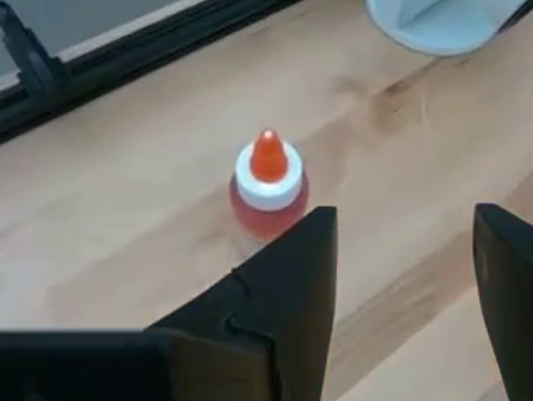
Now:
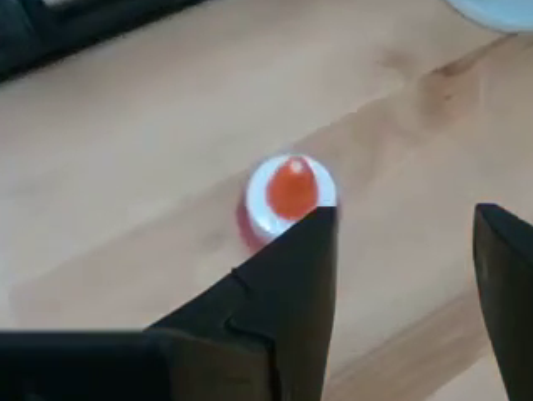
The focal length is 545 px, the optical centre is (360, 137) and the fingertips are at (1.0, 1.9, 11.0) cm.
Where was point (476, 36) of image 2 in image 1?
[414, 60]
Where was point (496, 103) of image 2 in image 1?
[436, 111]
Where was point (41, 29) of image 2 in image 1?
[60, 80]
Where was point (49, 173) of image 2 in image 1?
[71, 196]
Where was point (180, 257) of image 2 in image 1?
[183, 254]
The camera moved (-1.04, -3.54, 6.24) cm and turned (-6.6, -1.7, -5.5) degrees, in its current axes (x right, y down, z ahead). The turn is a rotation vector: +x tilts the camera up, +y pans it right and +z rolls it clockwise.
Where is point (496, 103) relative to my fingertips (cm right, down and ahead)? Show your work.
Same point in image 1: (436, 111)
Lens distortion: small
Corrected for the turn = (436, 111) rotated by (6.6, 1.7, 5.5) degrees = (459, 56)
Shift in y = 56 - 103 = -47 px
Pixels from centre = 56 - 137 = -81 px
Depth = (focal length * move down - pixels from centre * move ahead) / shift = (545 * (-3.54) - (-81) * 6.24) / (-47) = (-1929.3 - (-505.44)) / (-47) = -1423.86 / (-47) = 30.3 cm
Right of the camera = (x - centre x) * depth / focal length = (496 - 360) * 30.3 / 545 = 7.6 cm
Down from the camera = (y - centre y) * depth / focal length = (103 - 137) * 30.3 / 545 = -1.9 cm
From the fingertips = (right, down, depth) - fingertips = (7.6, -1.9, 30.3) - (1.0, 1.9, 11.0) = (6.6, -3.8, 19.3) cm
Is that point where the fingertips would close? no
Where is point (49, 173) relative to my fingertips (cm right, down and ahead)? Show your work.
Same point in image 1: (71, 196)
Lens distortion: small
Corrected for the turn = (71, 196) rotated by (6.6, 1.7, 5.5) degrees = (91, 106)
Shift in y = 106 - 173 = -67 px
Pixels from centre = 106 - 137 = -31 px
Depth = (focal length * move down - pixels from centre * move ahead) / shift = (545 * (-3.54) - (-31) * 6.24) / (-67) = (-1929.3 - (-193.44)) / (-67) = -1735.86 / (-67) = 25.9 cm
Right of the camera: about -14.9 cm
Down from the camera: about 1.7 cm
From the fingertips = (right, down, depth) - fingertips = (-14.9, 1.7, 25.9) - (1.0, 1.9, 11.0) = (-15.9, -0.2, 14.9) cm
Is that point where the fingertips would close? no
